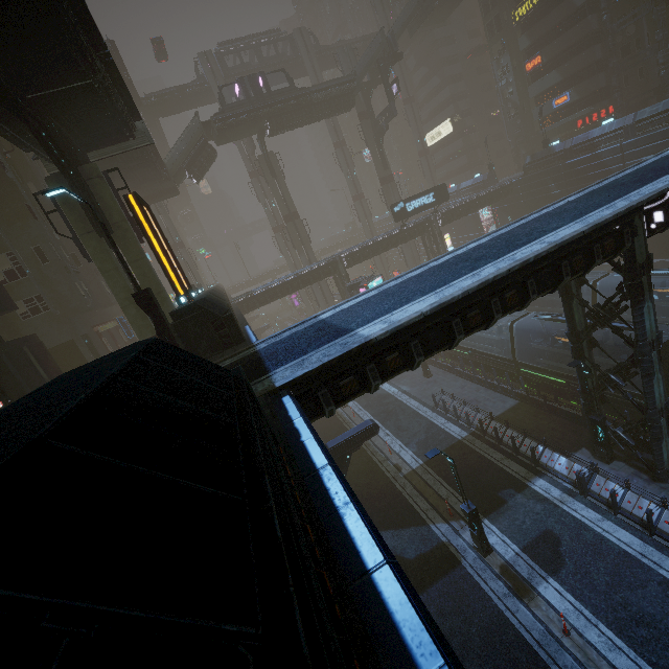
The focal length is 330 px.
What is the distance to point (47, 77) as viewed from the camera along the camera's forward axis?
39.4 ft

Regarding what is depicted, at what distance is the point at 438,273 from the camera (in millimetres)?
10383

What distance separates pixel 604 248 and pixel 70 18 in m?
18.3

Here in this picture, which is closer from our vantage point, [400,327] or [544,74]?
[400,327]

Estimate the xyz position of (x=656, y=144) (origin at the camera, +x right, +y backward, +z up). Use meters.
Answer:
(29.00, -30.08, 17.06)

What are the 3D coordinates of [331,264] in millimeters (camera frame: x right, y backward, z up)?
(-301, -38531, 8007)

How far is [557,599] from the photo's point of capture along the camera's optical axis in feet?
38.8

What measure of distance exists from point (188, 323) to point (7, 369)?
11.2m

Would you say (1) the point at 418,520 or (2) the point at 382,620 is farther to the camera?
(1) the point at 418,520

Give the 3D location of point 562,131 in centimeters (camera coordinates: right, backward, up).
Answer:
(3282, -4806, 2921)

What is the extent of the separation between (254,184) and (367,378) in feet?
176

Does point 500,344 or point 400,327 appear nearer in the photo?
point 400,327

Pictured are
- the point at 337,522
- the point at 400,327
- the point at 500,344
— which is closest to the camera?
the point at 337,522

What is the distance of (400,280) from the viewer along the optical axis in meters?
11.5

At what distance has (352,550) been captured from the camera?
284 cm

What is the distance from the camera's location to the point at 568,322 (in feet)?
47.9

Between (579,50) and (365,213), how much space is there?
110ft

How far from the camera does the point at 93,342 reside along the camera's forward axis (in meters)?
26.9

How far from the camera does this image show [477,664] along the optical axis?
11.1 metres

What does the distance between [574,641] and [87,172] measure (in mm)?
25570

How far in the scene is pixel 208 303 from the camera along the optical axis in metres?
11.7

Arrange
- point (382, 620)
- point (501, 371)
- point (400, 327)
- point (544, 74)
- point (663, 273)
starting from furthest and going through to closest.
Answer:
point (544, 74) > point (501, 371) > point (663, 273) > point (400, 327) > point (382, 620)

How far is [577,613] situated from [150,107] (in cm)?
6996
